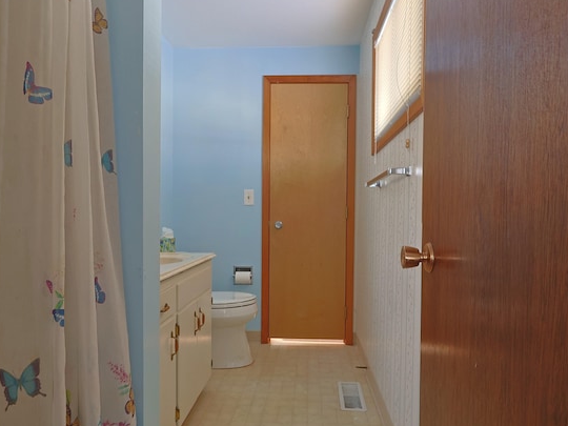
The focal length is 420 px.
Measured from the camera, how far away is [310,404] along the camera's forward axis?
2235 mm

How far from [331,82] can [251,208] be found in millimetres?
1171

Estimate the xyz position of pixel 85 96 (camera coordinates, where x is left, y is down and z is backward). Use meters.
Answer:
(0.48, -0.29, -1.05)

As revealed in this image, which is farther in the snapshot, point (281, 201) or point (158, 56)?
point (281, 201)

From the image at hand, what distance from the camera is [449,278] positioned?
72 centimetres

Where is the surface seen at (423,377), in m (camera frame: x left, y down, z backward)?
(-0.31, 0.36, -0.91)

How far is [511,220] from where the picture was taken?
1.64 ft

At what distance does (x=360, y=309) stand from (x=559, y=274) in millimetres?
2758

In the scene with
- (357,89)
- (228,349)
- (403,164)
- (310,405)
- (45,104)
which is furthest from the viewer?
(357,89)

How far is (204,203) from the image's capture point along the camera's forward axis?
3399mm

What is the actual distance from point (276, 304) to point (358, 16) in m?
2.17

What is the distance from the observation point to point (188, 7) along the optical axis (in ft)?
8.97

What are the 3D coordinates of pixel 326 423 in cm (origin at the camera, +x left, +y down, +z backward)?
(-21, 103, -203)

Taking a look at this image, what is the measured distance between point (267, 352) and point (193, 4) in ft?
7.92

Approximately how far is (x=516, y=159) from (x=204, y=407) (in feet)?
6.99

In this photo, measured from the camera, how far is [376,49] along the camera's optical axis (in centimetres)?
246

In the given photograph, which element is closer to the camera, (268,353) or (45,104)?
(45,104)

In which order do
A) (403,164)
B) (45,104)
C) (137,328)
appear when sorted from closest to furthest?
(45,104) < (137,328) < (403,164)

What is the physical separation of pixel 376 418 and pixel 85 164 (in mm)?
1821

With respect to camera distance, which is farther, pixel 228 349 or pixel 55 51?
pixel 228 349

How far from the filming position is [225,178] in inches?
134

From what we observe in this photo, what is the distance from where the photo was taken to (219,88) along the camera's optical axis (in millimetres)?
3388

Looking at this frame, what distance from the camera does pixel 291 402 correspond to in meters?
2.26
